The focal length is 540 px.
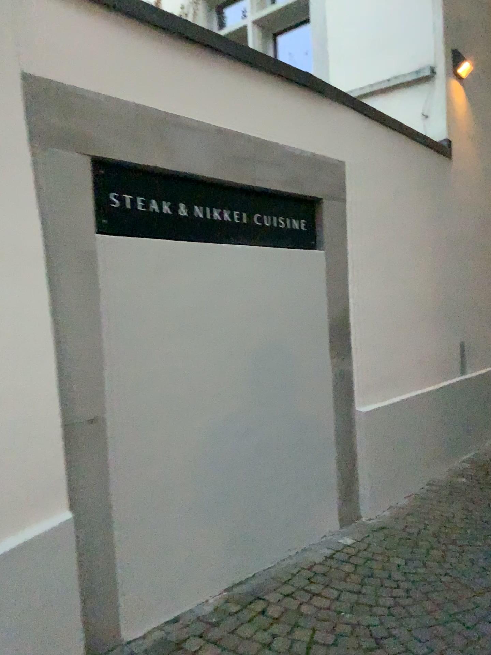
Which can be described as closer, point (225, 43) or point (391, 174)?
point (225, 43)

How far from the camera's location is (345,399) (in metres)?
3.21

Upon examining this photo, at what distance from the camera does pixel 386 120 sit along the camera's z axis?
379 cm

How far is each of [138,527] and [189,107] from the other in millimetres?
1782

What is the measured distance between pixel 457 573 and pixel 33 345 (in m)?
2.18

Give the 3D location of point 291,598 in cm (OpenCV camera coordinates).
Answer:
(20, 120, 233)

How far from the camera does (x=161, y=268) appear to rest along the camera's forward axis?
2.27 m

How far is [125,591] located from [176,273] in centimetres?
128

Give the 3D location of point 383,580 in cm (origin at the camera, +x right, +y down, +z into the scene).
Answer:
(64, 120, 249)

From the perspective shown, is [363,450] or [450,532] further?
[363,450]

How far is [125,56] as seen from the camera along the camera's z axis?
7.04ft

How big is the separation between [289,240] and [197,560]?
1628 mm

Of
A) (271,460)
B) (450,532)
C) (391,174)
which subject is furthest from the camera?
(391,174)

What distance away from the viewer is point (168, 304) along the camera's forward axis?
2.29 m

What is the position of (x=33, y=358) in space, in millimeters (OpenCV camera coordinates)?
(-678, 122, 1743)

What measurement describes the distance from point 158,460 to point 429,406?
8.64 feet

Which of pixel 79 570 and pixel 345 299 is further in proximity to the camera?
pixel 345 299

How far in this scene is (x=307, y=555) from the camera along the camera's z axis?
108 inches

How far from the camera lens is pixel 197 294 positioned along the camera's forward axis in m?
2.40

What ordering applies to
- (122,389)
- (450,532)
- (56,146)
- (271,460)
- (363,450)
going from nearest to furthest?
(56,146) → (122,389) → (271,460) → (450,532) → (363,450)

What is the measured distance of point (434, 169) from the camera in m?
4.50

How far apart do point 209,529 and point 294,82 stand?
2.30m

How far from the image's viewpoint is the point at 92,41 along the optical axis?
2.04m
